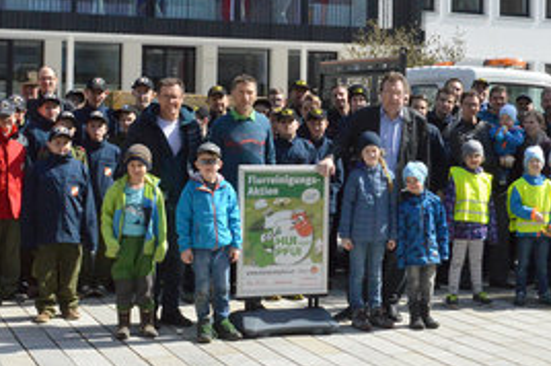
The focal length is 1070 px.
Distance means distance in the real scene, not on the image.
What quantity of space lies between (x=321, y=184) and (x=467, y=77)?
6710 mm

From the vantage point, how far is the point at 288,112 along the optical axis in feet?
34.2

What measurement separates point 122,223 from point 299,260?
1.65m

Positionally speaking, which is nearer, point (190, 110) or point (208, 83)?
point (190, 110)

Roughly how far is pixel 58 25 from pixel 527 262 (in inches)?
719

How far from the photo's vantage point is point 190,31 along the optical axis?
27425 mm

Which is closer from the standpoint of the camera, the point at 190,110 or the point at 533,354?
the point at 533,354

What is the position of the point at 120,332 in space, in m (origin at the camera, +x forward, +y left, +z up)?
(8.47, 1.17, -1.13)

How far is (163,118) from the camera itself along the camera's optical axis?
937 cm

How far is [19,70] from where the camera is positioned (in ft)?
91.5

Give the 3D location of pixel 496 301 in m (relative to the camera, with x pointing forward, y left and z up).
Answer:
(10.46, -2.15, -1.15)

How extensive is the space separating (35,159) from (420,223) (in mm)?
3461

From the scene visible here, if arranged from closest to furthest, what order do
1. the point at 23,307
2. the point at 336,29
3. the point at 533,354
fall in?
the point at 533,354
the point at 23,307
the point at 336,29

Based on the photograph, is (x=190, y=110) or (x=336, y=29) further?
(x=336, y=29)

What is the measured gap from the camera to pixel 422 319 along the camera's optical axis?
9086 millimetres

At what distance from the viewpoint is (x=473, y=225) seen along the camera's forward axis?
401 inches

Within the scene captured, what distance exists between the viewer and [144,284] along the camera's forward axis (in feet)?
28.3

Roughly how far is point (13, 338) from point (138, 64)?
21105mm

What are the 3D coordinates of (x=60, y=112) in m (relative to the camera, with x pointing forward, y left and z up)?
(9.90, 1.93, 0.65)

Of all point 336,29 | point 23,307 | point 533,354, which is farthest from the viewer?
point 336,29

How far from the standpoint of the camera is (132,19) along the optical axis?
88.3 feet

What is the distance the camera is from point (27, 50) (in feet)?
92.5

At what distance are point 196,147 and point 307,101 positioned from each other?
235 centimetres
